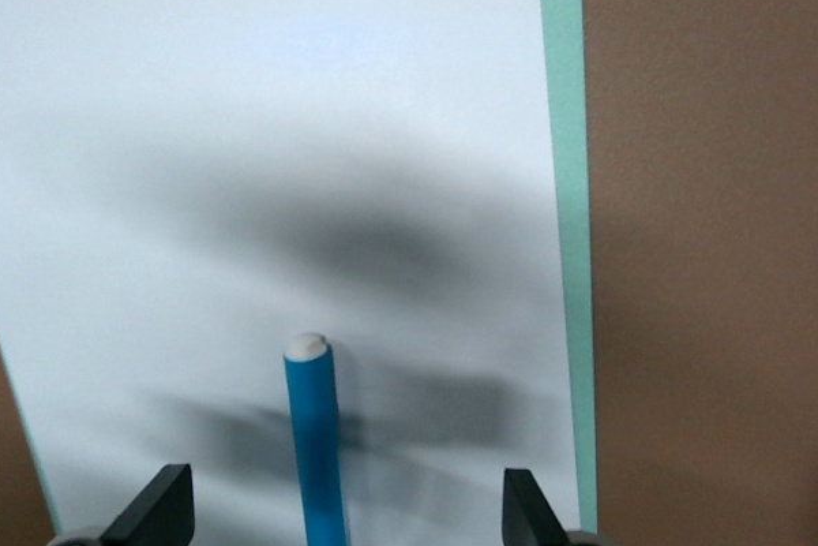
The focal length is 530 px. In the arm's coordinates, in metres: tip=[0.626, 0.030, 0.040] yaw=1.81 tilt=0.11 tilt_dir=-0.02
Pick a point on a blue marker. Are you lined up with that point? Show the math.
Blue marker: at (318, 462)
Spot straight below the gripper: (361, 420)
Offset right in the picture ≈ -0.015 m
Offset up in the picture ≈ -0.011 m
Picture right, in the arm's axes = (cos(yaw), sin(yaw)) = (cos(1.81), sin(1.81)) = (-0.237, 0.972)
Picture up, in the arm's axes = (-sin(yaw), cos(yaw)) = (-0.972, -0.237)
Move = offset right × picture right + offset up × picture up = -0.015 × (-0.237, 0.972) + (-0.011) × (-0.972, -0.237) = (0.014, -0.012) m
New position = tip + move = (0.626, 0.030) + (0.014, -0.012) = (0.640, 0.018) m
Distance to move = √(0.014² + (-0.012)²) = 0.018 m
Lined up (within 0.02 m)? 0.018 < 0.02, so yes
